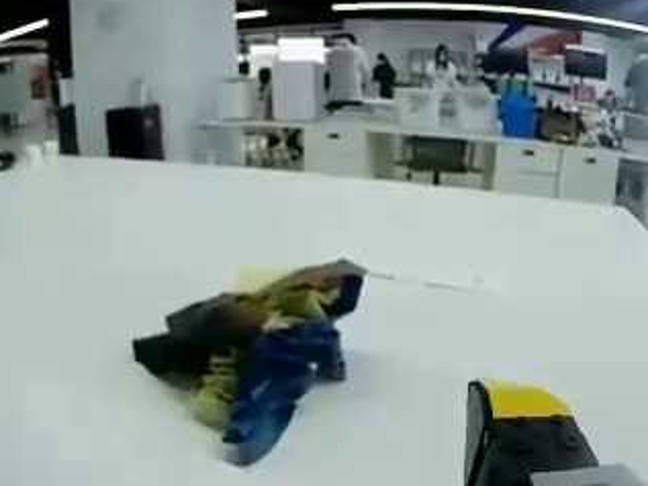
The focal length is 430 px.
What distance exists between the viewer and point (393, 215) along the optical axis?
946mm

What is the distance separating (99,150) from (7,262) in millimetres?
2892

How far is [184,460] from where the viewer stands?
316mm

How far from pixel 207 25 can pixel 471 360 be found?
3.354 m

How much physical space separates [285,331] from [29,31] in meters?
6.393

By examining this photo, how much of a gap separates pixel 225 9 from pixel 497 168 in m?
2.549

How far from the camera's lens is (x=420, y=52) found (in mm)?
6060

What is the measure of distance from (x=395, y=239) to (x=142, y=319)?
0.483 meters

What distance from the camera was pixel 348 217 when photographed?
3.037 ft

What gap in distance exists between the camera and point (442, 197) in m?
1.096

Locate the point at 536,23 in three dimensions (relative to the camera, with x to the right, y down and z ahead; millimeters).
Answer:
(3576, -3210, 5605)

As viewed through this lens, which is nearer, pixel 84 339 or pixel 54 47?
pixel 84 339

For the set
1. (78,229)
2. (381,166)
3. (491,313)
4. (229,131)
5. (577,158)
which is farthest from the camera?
(229,131)

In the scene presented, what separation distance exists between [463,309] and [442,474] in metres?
0.290

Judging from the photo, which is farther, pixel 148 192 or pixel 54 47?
pixel 54 47

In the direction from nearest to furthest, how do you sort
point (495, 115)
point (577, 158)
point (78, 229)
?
point (78, 229), point (577, 158), point (495, 115)

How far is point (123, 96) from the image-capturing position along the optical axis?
288.0cm

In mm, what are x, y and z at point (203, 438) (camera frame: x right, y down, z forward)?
(-96, 174, 344)

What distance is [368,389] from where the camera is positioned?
0.424 meters

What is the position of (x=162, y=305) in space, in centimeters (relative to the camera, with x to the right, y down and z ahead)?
(-21.4, 8.7, 55.1)

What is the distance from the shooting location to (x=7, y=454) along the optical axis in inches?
10.62

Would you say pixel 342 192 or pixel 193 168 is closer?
pixel 342 192

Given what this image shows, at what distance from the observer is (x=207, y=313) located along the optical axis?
0.403 meters
